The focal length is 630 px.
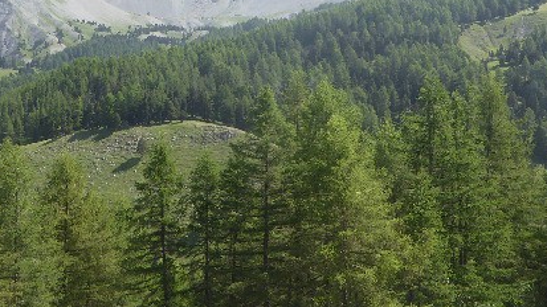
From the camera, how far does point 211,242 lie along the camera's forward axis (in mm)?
38425

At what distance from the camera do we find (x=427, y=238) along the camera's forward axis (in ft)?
133

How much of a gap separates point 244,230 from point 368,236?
24.2ft

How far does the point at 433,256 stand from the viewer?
41.5 metres

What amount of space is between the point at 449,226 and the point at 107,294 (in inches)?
972

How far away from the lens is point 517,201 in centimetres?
5292

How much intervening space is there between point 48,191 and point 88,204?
2.73 meters

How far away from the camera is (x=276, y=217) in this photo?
36.6 meters

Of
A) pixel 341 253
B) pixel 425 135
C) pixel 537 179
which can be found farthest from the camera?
pixel 537 179

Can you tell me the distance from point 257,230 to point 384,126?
75.0 ft

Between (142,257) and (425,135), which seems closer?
(142,257)

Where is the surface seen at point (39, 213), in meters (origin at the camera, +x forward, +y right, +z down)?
(38.57, -14.67, 3.78)

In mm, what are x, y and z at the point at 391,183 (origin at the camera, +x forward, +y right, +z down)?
(45391, 8388, 2168)

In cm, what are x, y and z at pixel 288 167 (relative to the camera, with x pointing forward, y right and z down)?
(3568, 78, 81)

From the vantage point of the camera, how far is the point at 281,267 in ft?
112

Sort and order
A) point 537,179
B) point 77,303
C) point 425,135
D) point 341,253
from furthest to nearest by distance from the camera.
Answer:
point 537,179 → point 425,135 → point 77,303 → point 341,253

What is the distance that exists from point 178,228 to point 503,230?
24.3 m

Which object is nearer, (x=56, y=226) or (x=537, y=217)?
(x=56, y=226)

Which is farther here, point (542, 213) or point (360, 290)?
point (542, 213)

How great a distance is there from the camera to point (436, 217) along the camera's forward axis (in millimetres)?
43102

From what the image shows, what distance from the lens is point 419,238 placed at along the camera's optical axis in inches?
1615

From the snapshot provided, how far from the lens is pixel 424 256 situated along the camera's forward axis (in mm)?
39453

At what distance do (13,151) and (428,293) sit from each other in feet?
96.2
